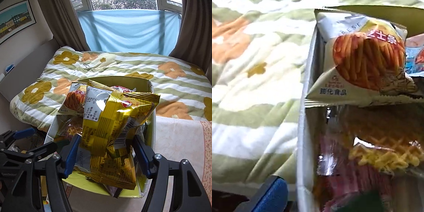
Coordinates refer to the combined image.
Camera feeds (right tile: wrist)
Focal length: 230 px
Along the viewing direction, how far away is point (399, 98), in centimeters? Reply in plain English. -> The depth of point (399, 98) is 20.0 cm.
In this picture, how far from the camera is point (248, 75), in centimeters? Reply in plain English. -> Point (248, 75) lies at roughly 59.0 cm from the camera.
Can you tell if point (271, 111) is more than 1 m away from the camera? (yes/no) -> no
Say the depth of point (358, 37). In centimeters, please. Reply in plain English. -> The estimated depth of point (358, 37) from the camera is 18.7 cm.
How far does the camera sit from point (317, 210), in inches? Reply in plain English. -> Along the camera's viewing axis, point (317, 210) is 7.0 in out.
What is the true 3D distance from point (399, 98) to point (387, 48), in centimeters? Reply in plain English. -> Measured in 3D, the distance from point (399, 98) to point (387, 48) is 4.9 cm.
